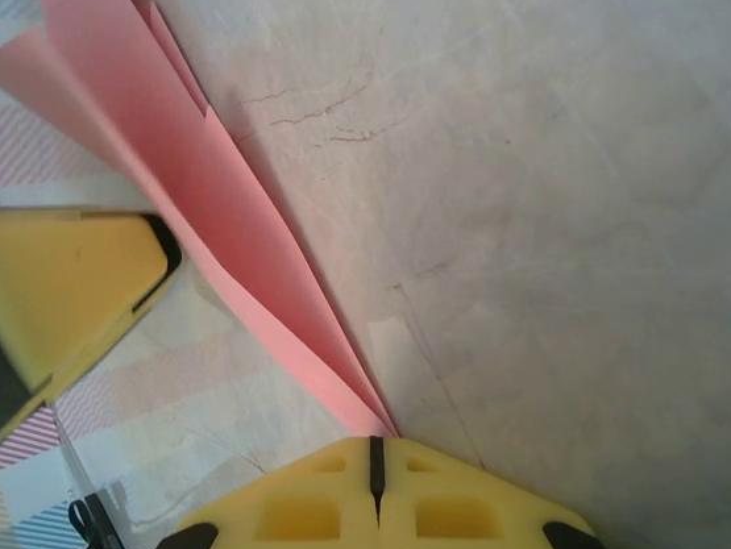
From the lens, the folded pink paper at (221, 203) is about 4.5 in away.
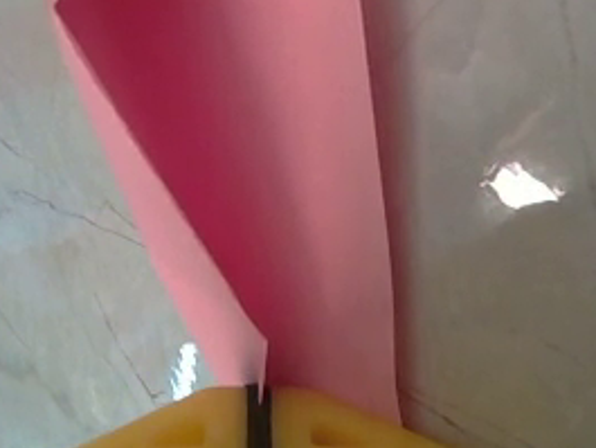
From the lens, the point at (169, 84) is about 3.7 in away.
